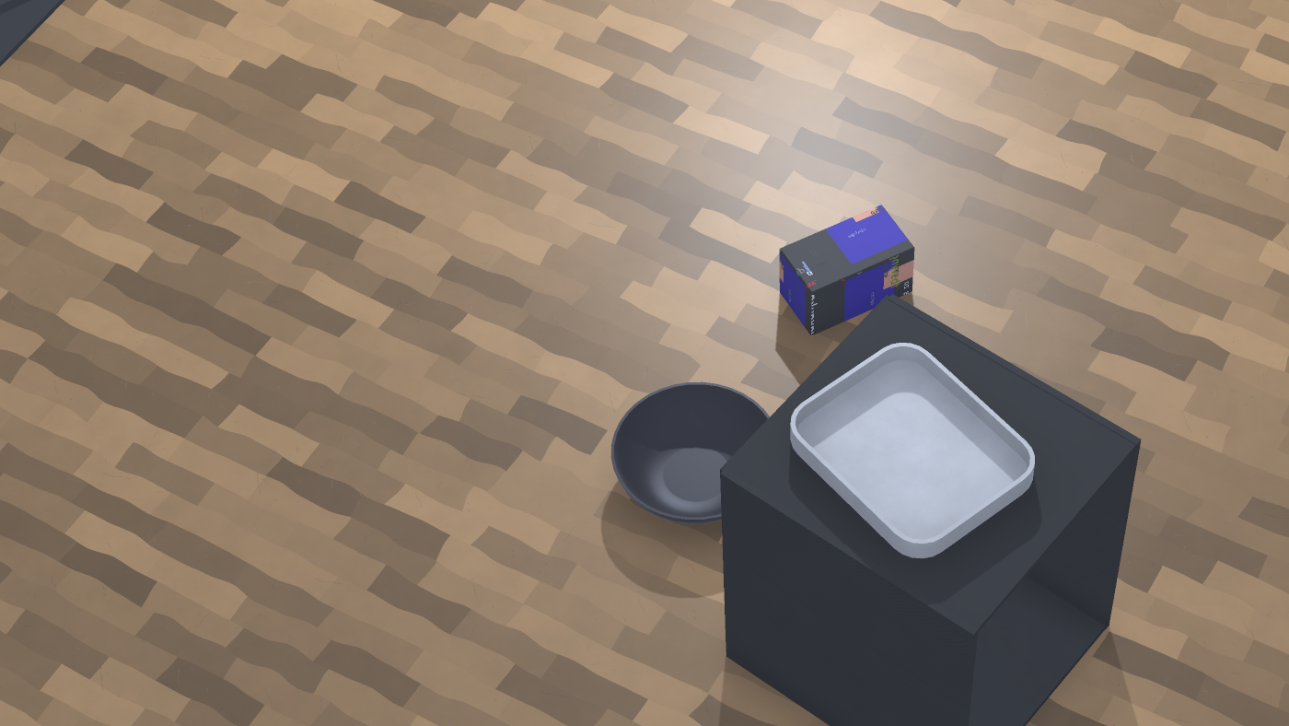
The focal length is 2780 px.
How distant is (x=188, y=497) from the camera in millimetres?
2827

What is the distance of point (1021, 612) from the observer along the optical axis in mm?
2695

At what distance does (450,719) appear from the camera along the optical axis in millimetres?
2657

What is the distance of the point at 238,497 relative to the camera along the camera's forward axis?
2825 millimetres

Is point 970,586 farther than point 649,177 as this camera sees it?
No

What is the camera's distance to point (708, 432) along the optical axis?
284.1 cm

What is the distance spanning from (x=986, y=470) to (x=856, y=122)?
76.5cm

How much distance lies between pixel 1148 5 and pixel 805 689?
1012mm

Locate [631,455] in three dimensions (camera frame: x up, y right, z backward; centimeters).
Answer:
(-9.4, -1.4, -281.2)

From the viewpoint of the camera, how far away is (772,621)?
256.8 centimetres

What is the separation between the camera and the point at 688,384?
9.286 feet

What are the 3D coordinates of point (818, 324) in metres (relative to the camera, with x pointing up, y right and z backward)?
(0.040, 0.183, -2.910)

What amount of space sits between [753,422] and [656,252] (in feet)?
0.887

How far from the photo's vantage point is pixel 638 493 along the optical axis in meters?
2.784

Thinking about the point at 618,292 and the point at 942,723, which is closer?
the point at 942,723

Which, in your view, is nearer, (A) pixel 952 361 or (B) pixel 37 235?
(A) pixel 952 361

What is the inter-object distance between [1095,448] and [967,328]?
491 mm

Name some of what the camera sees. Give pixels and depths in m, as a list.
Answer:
- bowl (682,448): 2.834 m
- box (846,269): 2.877 m
